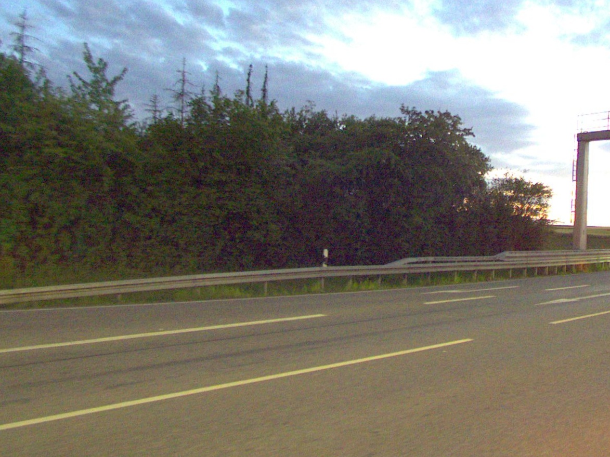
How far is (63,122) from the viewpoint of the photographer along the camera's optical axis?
18.2 meters

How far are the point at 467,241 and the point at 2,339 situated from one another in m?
22.0

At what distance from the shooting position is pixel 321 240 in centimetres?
2062

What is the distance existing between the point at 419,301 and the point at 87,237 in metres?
11.5

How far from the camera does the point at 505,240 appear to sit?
27905 mm

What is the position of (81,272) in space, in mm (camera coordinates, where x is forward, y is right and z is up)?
(16246, -6616, -1297)

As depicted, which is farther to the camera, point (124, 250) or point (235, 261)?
point (235, 261)

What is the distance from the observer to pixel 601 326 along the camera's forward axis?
8.48 m

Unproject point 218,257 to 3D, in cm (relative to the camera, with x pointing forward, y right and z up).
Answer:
(1950, -313, -103)

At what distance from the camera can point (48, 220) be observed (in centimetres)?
1605

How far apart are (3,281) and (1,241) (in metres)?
1.56

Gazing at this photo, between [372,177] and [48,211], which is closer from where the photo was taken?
[48,211]

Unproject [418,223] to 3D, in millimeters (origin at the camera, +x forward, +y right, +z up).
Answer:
(23506, 5269, 230)

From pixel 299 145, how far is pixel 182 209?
814cm

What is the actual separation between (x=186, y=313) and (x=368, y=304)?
13.5 ft

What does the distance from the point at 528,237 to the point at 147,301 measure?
2321 centimetres

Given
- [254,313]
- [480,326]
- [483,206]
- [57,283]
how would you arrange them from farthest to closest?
[483,206] → [57,283] → [254,313] → [480,326]

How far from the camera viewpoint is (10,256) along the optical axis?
16.3 meters

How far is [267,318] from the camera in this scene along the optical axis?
1005cm

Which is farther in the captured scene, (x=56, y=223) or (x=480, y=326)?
(x=56, y=223)

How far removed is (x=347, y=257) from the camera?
72.7ft

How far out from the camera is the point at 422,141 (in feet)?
79.4

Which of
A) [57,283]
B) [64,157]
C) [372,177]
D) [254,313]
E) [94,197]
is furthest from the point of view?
[372,177]
